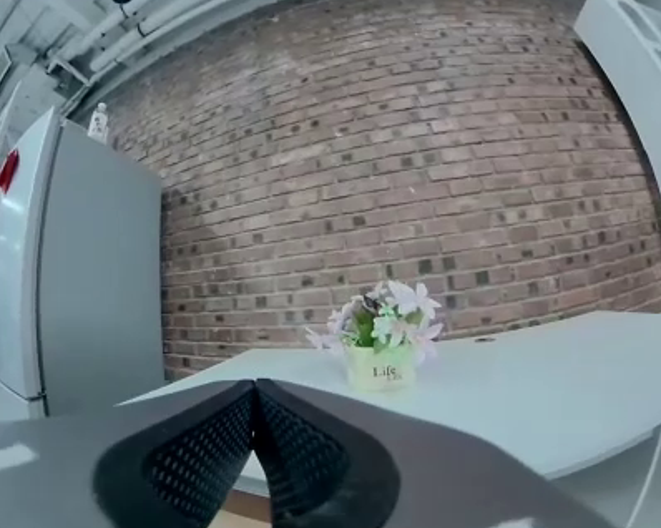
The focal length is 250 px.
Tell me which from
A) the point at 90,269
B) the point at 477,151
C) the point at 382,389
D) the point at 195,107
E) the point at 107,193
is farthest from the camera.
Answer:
the point at 195,107

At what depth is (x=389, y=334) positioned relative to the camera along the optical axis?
1.314ft

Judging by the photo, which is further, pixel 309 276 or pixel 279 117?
pixel 279 117

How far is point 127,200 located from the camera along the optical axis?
26.60 inches

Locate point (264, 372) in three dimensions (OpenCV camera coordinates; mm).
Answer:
(-142, 255, 544)

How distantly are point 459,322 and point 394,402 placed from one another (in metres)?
0.488

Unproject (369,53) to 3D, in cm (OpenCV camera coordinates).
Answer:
(21.3, -85.1, 88.0)

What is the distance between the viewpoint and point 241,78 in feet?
3.128

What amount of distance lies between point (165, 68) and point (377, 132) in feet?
4.471

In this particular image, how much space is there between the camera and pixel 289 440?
0.083 meters

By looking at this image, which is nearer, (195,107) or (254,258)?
(254,258)

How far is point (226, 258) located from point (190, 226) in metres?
0.234

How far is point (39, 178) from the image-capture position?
0.341m

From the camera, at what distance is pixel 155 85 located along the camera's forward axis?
3.452ft

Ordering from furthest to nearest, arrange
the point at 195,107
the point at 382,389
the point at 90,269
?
the point at 195,107
the point at 90,269
the point at 382,389

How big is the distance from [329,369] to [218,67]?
1.428 meters

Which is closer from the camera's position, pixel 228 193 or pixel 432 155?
pixel 432 155

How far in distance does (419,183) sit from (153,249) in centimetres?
99.0

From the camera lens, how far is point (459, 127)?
0.811 metres

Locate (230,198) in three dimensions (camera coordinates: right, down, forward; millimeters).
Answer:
(-381, -259, 899)

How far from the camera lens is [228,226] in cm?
88.7

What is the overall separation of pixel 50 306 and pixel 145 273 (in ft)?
1.258

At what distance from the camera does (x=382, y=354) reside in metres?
0.415
